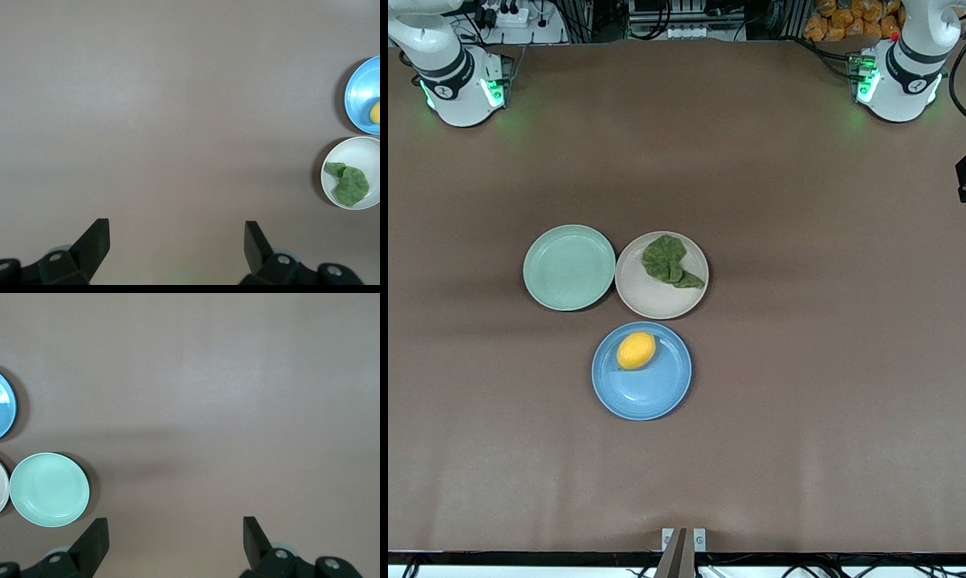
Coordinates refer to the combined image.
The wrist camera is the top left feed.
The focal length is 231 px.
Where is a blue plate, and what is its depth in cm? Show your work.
Position in the image: (361, 88)
Endpoints: (361, 64), (361, 130)
Apparent span = 130 - 64 = 66 px
Real span ≈ 16.4 cm
Distance = focal length × real span / apparent span = 231 × 16.4 / 66 = 57.4 cm
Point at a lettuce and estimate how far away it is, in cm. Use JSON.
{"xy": [350, 184], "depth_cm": 58.2}
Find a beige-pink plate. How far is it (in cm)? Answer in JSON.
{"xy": [363, 149], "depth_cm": 60.7}
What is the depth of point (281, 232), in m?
0.647
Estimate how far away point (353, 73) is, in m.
0.560
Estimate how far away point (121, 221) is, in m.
0.643
